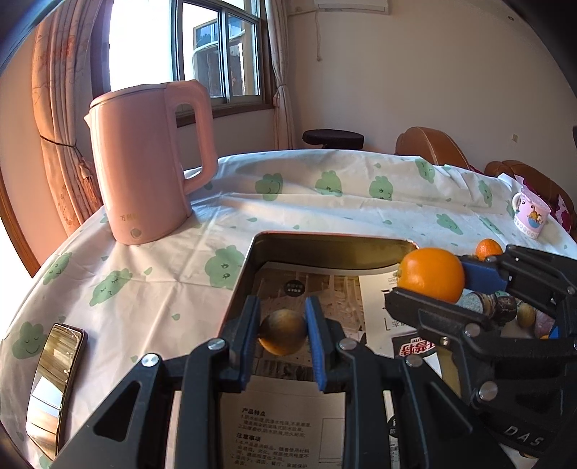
Input: Camera distance of the spot at x=344, y=294? Roughly is fine.
Output: 189 millimeters
Input: Camera distance of the spot at x=117, y=356? Roughly is fine.
Output: 133 millimeters
Input: Camera distance of the spot at x=427, y=309? Roughly is fine.
Output: 78 millimeters
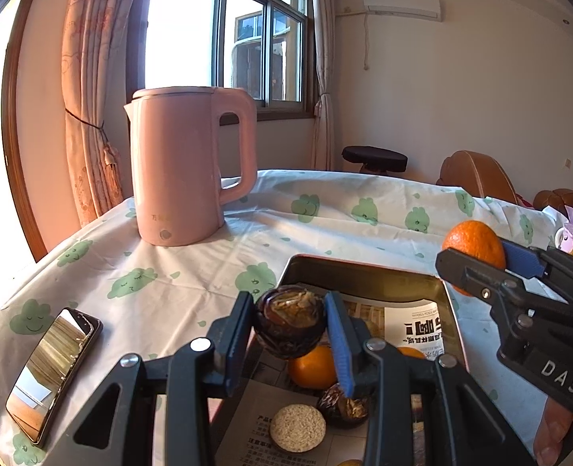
Input: Camera distance of the spot at x=443, y=73? Roughly is fine.
Output: 1607 millimeters
Input: Camera distance of the spot at x=483, y=202? Roughly is fine.
Output: 369 millimeters
Input: Camera distance of the spot at x=161, y=223? Roughly is fine.
Output: 298 millimeters
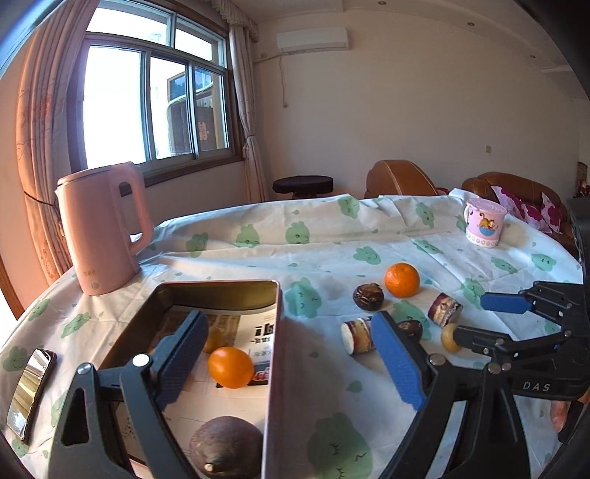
Input: Camera distance of the spot at x=329, y=131? Roughly is fine.
Output: 2188 millimeters
Input: Camera distance of the spot at x=318, y=443? Roughly is fine.
Output: 115 millimeters
Input: Camera distance of the spot at x=407, y=304? Roughly is fine.
Output: 238 millimeters
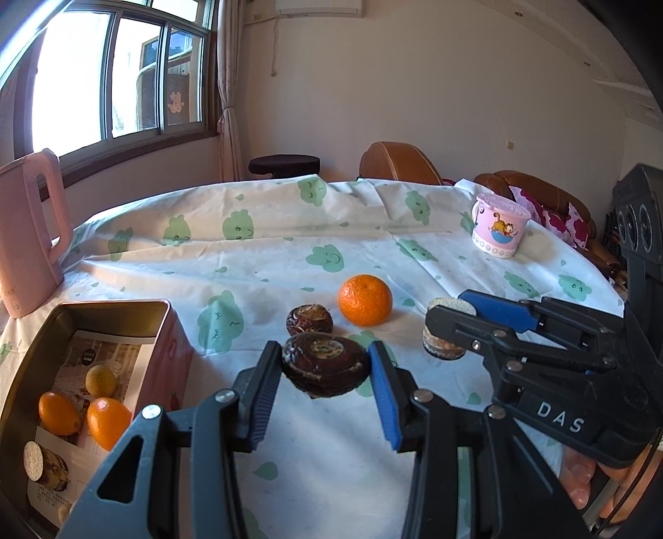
Input: Camera distance of the spot at x=266, y=227? Roughly is fine.
Output: 333 millimeters
Input: Camera distance of the spot at x=265, y=113? Roughly is fine.
Output: 1979 millimeters
Input: Camera distance of the spot at x=441, y=149? Roughly is fine.
Output: 2047 millimeters
